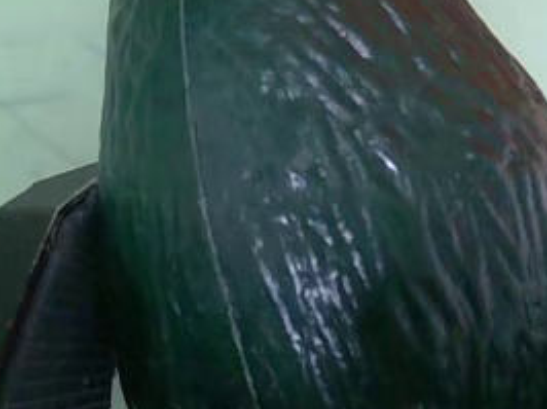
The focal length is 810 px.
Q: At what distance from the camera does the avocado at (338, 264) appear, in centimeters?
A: It's roughly 6.3 centimeters from the lens.
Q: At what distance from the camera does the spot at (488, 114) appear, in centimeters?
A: It's roughly 7.0 centimeters from the lens.
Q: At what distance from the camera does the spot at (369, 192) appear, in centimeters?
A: It's roughly 6.4 centimeters from the lens.
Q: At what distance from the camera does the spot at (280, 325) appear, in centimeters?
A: It's roughly 6.2 centimeters from the lens.
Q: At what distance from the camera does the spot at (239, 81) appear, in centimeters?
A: It's roughly 6.7 centimeters from the lens.
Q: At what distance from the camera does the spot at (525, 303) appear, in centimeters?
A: It's roughly 6.6 centimeters from the lens.
